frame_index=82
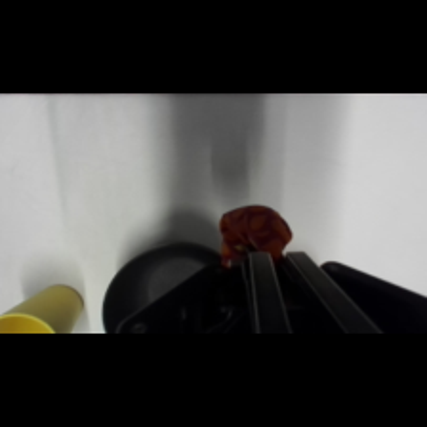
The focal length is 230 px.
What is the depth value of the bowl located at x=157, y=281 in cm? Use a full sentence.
As far as I can tell, the bowl located at x=157, y=281 is 31.4 centimeters from the camera.
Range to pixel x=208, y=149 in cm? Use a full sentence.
From the lens, pixel x=208, y=149 is about 29.2 centimeters away.
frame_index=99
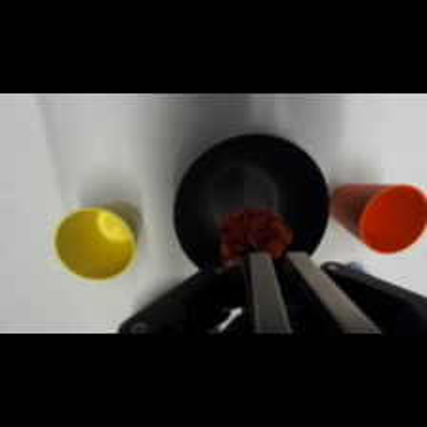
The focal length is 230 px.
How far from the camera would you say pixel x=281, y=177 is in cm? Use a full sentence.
Pixel x=281, y=177 lies at roughly 29.4 centimeters from the camera.
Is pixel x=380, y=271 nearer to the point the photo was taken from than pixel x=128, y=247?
no
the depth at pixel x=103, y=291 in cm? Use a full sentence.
Looking through the camera, pixel x=103, y=291 is about 33.0 centimeters away.
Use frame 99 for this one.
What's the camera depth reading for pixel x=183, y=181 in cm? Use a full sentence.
The distance from the camera to pixel x=183, y=181 is 24.0 centimeters.
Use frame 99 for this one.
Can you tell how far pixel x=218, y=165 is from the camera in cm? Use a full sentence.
The depth at pixel x=218, y=165 is 28.4 centimeters.
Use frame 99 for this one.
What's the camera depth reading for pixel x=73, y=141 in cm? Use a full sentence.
In camera coordinates, pixel x=73, y=141 has a depth of 27.9 centimeters.
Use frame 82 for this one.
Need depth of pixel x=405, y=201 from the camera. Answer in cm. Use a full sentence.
Seen from the camera, pixel x=405, y=201 lies at a depth of 33.1 centimeters.
